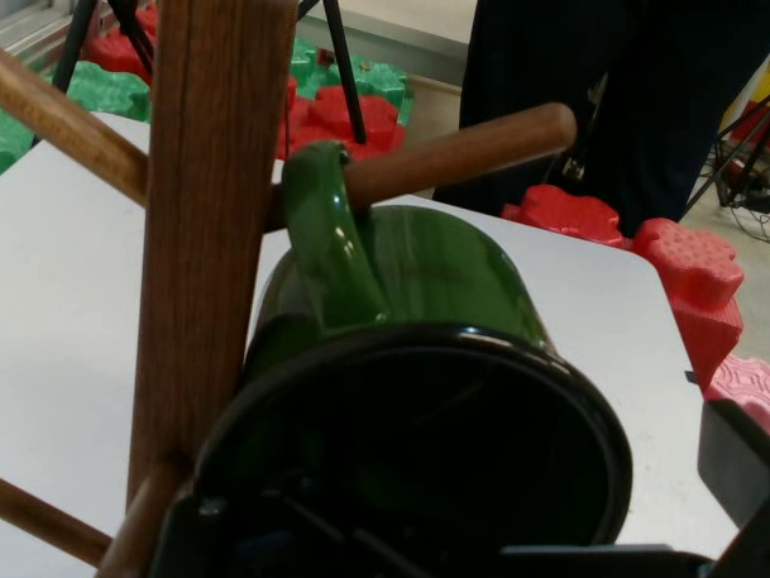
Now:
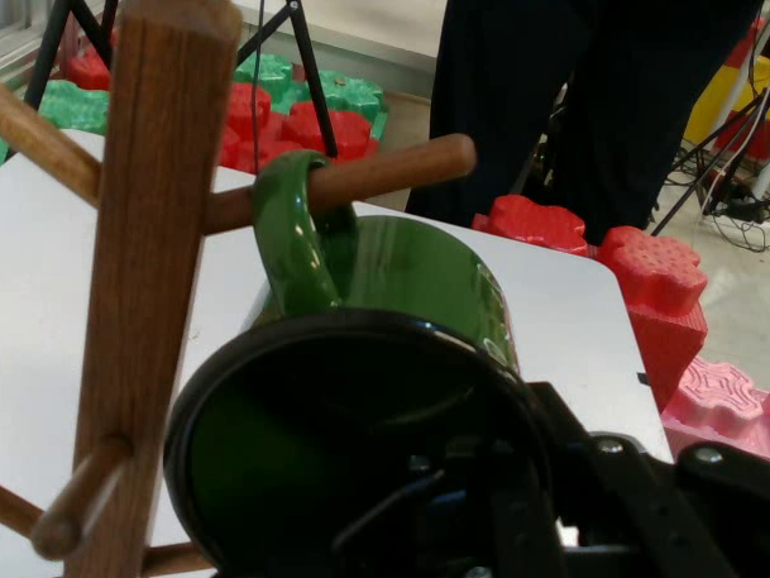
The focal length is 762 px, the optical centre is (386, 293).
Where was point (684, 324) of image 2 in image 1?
[720, 319]
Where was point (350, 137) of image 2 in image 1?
[378, 123]
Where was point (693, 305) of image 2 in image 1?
[728, 300]
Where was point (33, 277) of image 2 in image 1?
[67, 264]
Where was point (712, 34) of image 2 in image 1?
[756, 22]
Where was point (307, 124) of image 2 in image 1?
[335, 110]
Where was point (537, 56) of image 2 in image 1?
[574, 42]
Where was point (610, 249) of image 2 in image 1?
[644, 242]
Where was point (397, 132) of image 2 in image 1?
[421, 118]
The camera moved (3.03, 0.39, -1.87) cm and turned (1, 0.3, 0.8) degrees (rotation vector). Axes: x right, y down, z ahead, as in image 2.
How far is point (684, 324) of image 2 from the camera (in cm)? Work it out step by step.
In image 1: (720, 319)
Lens distortion: small
Without the rotation = (720, 319) rotated by (-1, -0.3, -0.8) degrees = (716, 328)
Shift in x = 716 - 684 = 32 px
Pixels from centre = 716 - 386 = 330 px
Depth = (focal length · move right - pixels from centre · move ahead) / shift = (762 · 3.03 - 330 · (-1.87)) / 32 = (2308.86 - (-617.1)) / 32 = 2925.96 / 32 = 91.4 cm
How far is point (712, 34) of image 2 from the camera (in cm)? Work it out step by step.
In image 1: (756, 22)
Lens distortion: small
Without the rotation = (756, 22) rotated by (-1, -0.3, -0.8) degrees = (745, 32)
Shift in x = 745 - 712 = 33 px
Pixels from centre = 745 - 386 = 359 px
Depth = (focal length · move right - pixels from centre · move ahead) / shift = (762 · 3.03 - 359 · (-1.87)) / 33 = (2308.86 - (-671.33)) / 33 = 2980.19 / 33 = 90.3 cm
